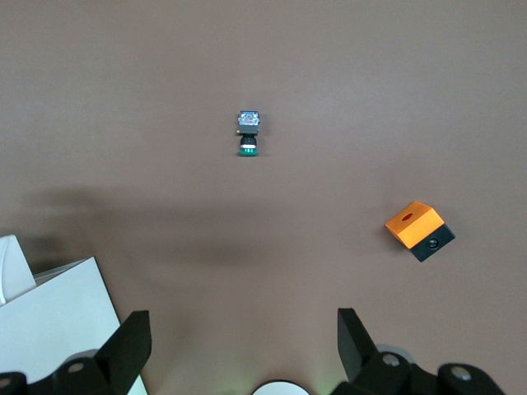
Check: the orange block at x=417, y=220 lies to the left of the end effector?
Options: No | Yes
No
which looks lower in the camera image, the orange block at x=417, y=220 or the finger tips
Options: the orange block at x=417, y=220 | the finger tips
the finger tips
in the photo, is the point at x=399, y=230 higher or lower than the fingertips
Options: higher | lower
higher
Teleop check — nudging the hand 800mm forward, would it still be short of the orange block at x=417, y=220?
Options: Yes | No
No
